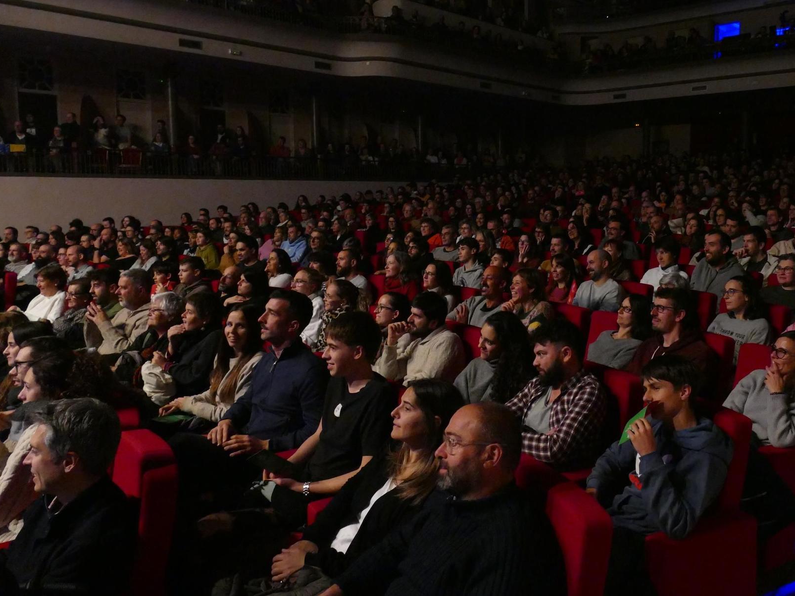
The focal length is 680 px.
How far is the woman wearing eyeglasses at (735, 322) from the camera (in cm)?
299.4
